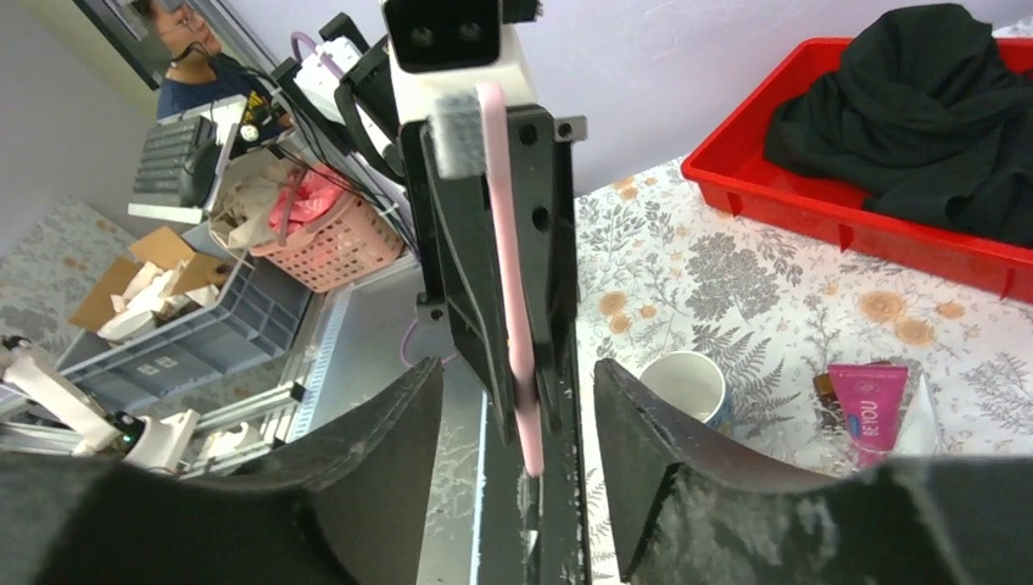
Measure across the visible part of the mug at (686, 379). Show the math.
Real span ≈ 8.1 cm
Opposite edges: (654, 361), (732, 406)
Span in the image = sqrt((732 - 654)^2 + (406 - 361)^2) = 90 px
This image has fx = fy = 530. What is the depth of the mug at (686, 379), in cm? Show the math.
Distance from the camera = focal length * real span / span in the image = 530 * 8.1 / 90 = 47.7 cm
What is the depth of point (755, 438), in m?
0.51
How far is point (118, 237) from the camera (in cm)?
205.9
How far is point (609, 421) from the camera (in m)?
0.12
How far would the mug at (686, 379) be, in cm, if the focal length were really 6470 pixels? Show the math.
Distance from the camera = focal length * real span / span in the image = 6470 * 8.1 / 90 = 582.3 cm
